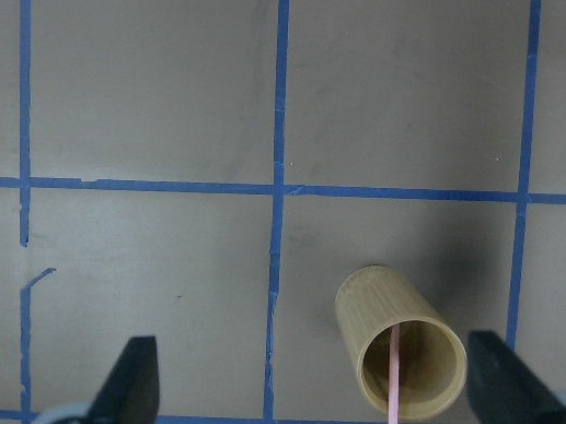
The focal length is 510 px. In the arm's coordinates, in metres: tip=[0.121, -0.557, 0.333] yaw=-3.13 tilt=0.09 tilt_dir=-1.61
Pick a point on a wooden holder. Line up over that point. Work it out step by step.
Wooden holder: at (374, 301)
Where the gripper would land: (284, 214)
Error right in the picture ≈ 0.070 m
Error up in the picture ≈ -0.064 m
Picture right, in the arm's axes = (cos(yaw), sin(yaw)) = (cos(-3.13), sin(-3.13)) = (-1.000, -0.012)
Picture up, in the arm's axes = (-sin(yaw), cos(yaw)) = (0.012, -1.000)
Move = error right * picture right + error up * picture up = 0.070 * (-1.000, -0.012) + (-0.064) * (0.012, -1.000) = (-0.071, 0.063) m
Goal = tip + move = (0.121, -0.557) + (-0.071, 0.063) = (0.050, -0.494) m
Distance to move = sqrt((-0.071)^2 + 0.063^2) = 0.095 m
Lined up already (within 0.02 m)? 0.095 >= 0.02, so no
